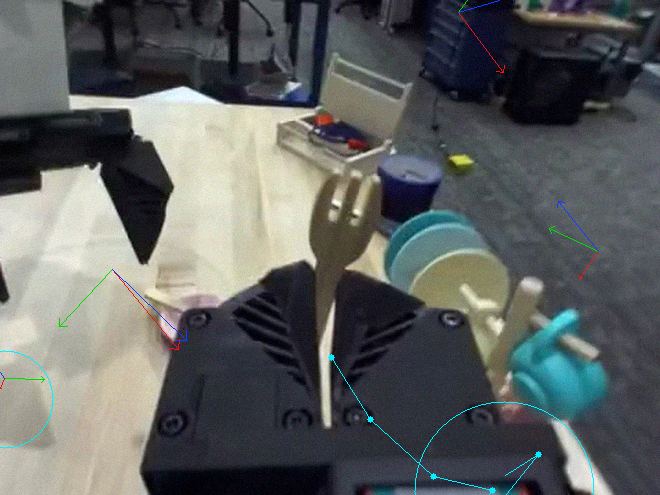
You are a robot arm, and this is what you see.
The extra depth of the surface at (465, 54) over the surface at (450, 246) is 9.7 feet.
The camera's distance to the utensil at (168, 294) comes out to 1.9 feet.
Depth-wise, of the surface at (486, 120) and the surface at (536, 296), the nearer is the surface at (536, 296).
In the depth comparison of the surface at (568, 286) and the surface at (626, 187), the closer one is the surface at (568, 286).
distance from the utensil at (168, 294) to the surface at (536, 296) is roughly 1.3 feet
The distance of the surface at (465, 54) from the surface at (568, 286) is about 6.8 feet.
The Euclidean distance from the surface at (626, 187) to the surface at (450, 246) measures 9.4 feet.
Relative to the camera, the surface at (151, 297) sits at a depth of 1.8 feet.
